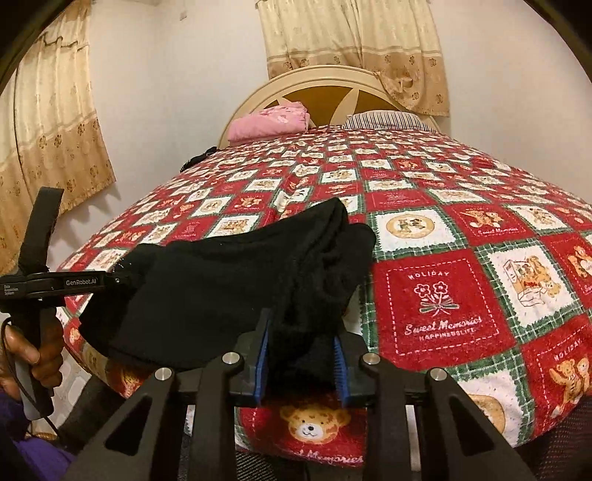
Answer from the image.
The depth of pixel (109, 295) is 15.3 centimetres.
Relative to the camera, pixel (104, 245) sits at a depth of 43.8 centimetres.
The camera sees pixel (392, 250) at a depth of 19.6 centimetres.
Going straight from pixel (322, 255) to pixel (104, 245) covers 59.6 centimetres.
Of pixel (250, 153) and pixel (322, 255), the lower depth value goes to pixel (322, 255).
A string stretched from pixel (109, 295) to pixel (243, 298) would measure 13.1 centimetres.
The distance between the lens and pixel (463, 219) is 19.8 centimetres.
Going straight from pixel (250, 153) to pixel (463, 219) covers 103.0 centimetres.
